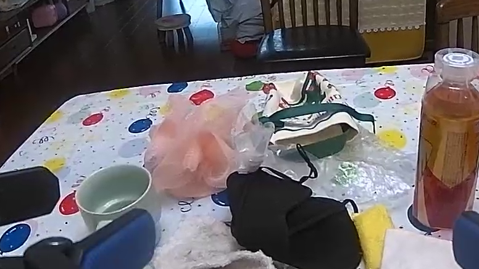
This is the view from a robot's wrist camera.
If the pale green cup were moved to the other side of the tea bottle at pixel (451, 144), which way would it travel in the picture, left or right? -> right
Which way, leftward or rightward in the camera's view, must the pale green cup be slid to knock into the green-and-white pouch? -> rightward
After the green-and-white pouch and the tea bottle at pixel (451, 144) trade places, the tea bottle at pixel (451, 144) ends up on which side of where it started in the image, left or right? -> left
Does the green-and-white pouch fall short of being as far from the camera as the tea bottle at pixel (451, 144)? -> no
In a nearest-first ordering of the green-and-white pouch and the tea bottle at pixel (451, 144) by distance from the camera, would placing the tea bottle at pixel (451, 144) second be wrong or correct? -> wrong
